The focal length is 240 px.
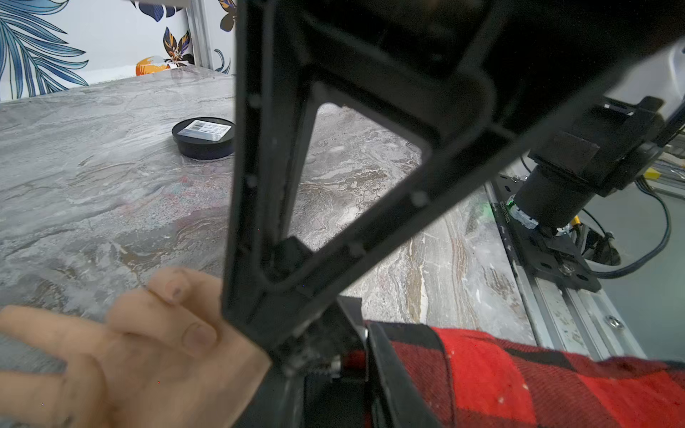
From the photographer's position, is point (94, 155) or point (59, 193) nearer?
point (59, 193)

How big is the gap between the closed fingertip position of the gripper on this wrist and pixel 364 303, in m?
0.110

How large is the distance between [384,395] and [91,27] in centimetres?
70.5

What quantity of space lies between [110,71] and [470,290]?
73.3cm

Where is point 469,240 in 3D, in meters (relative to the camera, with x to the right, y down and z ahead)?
(0.157, 0.042, 0.282)

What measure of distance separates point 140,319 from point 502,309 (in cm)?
27.1

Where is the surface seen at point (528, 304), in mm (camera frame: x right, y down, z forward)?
(182, 91, 227)

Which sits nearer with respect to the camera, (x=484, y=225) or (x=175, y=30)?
(x=484, y=225)

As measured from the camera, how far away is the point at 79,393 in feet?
0.403

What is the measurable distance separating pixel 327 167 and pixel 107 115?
346 millimetres

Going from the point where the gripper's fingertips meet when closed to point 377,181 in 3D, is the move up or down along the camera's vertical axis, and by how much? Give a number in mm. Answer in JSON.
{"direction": "up", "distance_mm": 79}

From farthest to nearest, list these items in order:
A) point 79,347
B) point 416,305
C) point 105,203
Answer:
point 105,203
point 416,305
point 79,347

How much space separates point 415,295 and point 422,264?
3.8 cm

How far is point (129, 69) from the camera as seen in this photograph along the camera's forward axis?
1.733 feet

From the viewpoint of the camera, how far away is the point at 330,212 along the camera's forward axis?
0.278 metres

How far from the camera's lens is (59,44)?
0.413 meters

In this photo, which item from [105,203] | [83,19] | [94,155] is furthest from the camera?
[83,19]

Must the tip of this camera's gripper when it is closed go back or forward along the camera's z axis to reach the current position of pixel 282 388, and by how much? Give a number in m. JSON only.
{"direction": "back", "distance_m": 0.030}

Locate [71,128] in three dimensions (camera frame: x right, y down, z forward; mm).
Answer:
(-358, -93, 322)

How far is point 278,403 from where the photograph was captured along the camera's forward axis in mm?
61

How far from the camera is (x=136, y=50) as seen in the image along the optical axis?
1.738 feet

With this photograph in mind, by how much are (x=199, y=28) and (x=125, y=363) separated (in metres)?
0.750

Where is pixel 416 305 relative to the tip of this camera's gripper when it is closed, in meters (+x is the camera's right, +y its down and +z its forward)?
(0.068, 0.032, 0.112)

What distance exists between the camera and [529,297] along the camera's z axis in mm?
233

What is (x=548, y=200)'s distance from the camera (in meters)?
0.276

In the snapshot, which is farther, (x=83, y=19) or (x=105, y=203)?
(x=83, y=19)

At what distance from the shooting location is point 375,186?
33.4 centimetres
